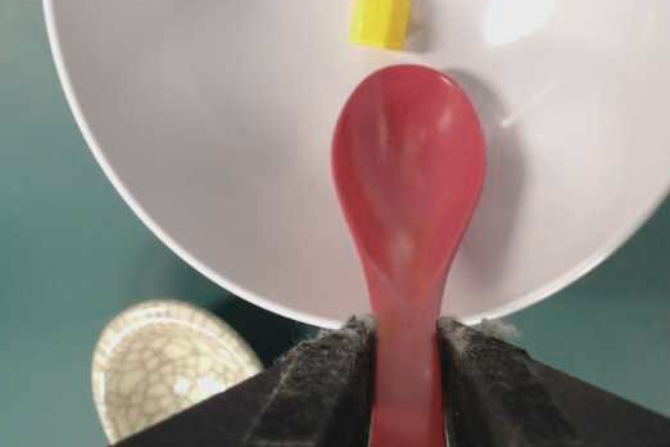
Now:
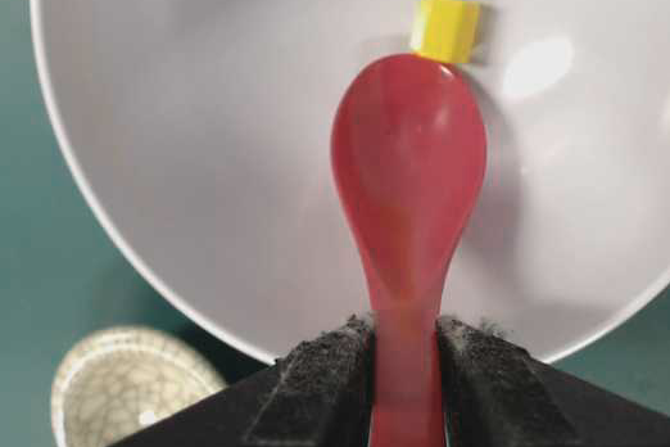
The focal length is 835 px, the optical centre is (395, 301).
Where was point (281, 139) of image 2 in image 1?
[287, 111]
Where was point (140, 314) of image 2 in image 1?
[174, 289]
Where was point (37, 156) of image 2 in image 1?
[68, 144]
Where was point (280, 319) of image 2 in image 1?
[287, 286]
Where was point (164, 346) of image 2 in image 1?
[193, 317]
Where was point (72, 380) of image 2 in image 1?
[110, 355]
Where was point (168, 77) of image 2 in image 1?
[171, 59]
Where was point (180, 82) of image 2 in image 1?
[183, 63]
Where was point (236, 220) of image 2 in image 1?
[245, 193]
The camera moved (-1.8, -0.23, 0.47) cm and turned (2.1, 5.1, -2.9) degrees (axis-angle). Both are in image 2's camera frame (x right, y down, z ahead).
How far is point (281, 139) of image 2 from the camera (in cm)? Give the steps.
Match in image 1: (287, 111)
Lens distortion: small
Corrected for the turn = (287, 111) rotated by (-2.1, -5.1, 2.9) degrees = (221, 133)
Shift in x = 221 - 281 = -60 px
Pixels from centre = 221 - 395 = -174 px
Depth = (focal length * move right - pixels from centre * move ahead) / shift = (835 * (-1.8) - (-174) * 0.47) / (-60) = (-1503 - (-81.78)) / (-60) = -1421.22 / (-60) = 23.7 cm
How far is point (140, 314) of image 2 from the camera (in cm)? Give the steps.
Match in image 1: (174, 289)
Lens distortion: small
Corrected for the turn = (174, 289) rotated by (-2.1, -5.1, 2.9) degrees = (93, 306)
Shift in x = 93 - 140 = -47 px
Pixels from centre = 93 - 395 = -302 px
Depth = (focal length * move right - pixels from centre * move ahead) / shift = (835 * (-1.8) - (-302) * 0.47) / (-47) = (-1503 - (-141.94)) / (-47) = -1361.06 / (-47) = 29.0 cm
